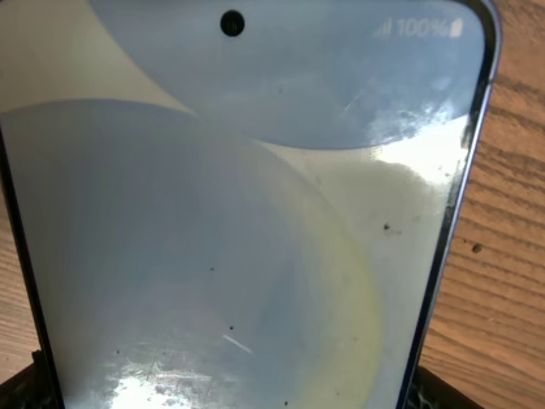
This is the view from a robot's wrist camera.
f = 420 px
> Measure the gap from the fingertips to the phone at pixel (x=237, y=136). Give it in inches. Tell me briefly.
Measured from the fingertips, the phone at pixel (x=237, y=136) is 2.3 in away.
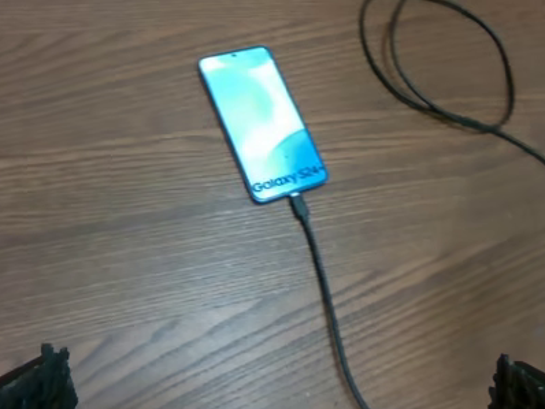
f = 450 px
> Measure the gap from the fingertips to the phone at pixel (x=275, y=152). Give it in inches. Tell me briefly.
Measured from the fingertips, the phone at pixel (x=275, y=152) is 12.9 in away.
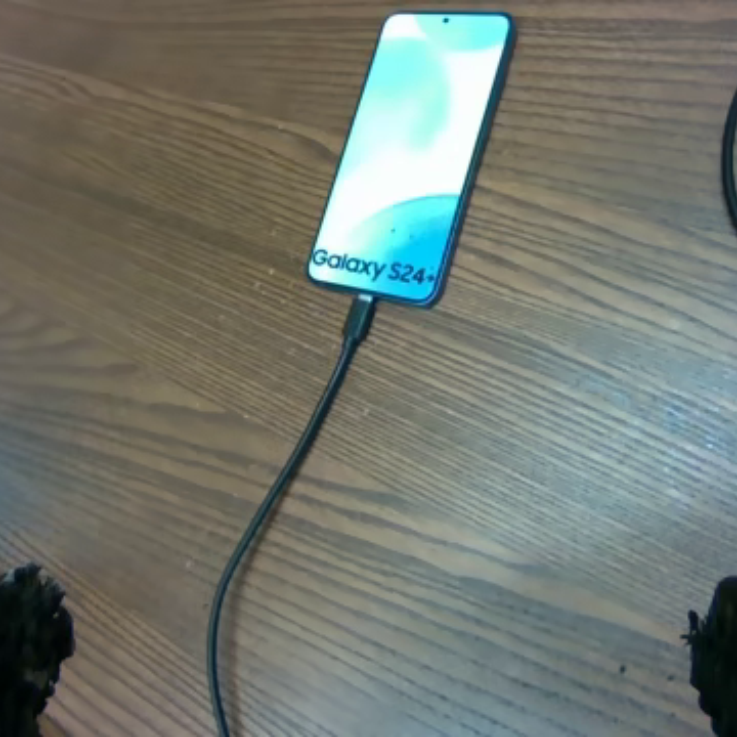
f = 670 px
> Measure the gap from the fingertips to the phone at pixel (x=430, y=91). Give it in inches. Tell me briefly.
Measured from the fingertips, the phone at pixel (x=430, y=91) is 12.1 in away.
